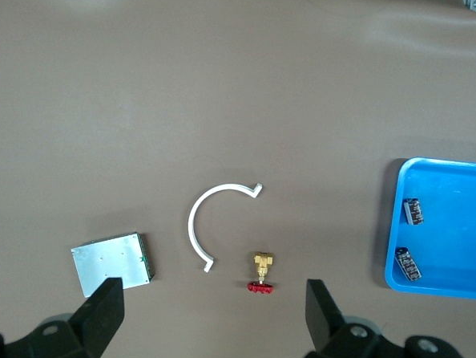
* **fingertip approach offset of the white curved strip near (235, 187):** 43.3 cm
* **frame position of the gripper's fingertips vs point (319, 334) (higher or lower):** higher
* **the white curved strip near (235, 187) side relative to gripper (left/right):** right
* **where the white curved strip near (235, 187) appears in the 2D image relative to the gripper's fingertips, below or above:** above
